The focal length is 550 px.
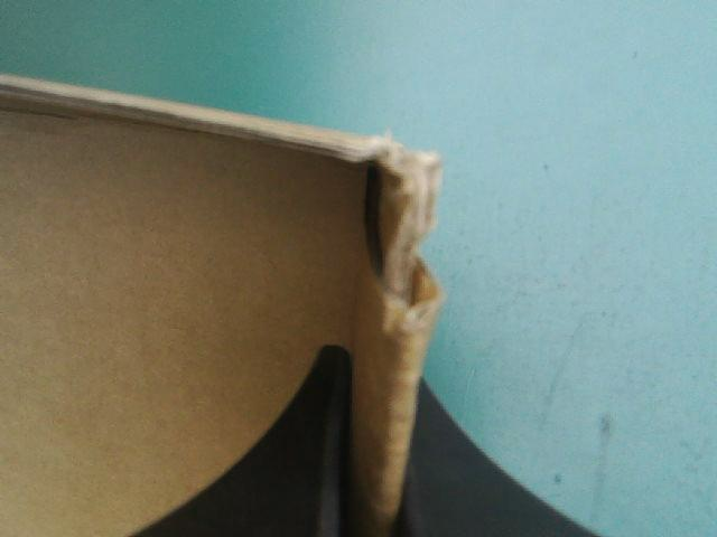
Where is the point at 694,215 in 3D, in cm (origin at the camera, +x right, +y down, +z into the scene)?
(18.6, -1.5, 30.8)

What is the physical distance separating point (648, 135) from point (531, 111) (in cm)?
6.6

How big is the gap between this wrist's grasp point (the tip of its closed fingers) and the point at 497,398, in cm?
20.0

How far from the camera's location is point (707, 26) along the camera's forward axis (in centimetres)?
33.0

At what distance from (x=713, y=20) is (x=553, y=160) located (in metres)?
0.13

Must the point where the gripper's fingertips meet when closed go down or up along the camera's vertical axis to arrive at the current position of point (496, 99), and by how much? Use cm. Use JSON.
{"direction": "up", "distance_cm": 11.9}

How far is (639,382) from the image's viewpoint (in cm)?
29.5

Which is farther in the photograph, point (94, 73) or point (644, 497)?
point (94, 73)

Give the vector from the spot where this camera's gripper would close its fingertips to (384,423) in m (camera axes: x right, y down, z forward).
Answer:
(0.003, -0.003, -0.032)

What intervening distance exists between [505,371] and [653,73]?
0.641 feet

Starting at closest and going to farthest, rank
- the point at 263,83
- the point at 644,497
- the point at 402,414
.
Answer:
1. the point at 402,414
2. the point at 644,497
3. the point at 263,83

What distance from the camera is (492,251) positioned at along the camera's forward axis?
1.036ft

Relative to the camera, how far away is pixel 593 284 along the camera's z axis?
12.07 inches

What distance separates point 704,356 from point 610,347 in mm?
47

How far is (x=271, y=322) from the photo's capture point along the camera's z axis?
0.513 ft

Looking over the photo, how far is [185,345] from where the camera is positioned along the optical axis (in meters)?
0.16

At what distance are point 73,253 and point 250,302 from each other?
5.4cm

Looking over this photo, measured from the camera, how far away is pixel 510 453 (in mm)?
295

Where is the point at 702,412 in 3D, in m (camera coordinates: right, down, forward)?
(0.179, 0.088, 0.289)

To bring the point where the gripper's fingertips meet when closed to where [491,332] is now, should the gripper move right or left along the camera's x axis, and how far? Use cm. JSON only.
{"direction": "right", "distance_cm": 7.3}

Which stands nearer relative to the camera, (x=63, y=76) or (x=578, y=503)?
(x=578, y=503)

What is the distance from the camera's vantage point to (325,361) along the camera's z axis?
0.11m

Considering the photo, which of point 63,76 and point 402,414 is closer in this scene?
point 402,414

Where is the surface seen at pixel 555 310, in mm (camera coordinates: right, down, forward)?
(109, 37, 306)

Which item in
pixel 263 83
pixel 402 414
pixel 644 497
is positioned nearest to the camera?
pixel 402 414

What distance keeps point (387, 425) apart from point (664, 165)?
0.958 ft

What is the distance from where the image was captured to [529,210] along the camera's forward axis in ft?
1.04
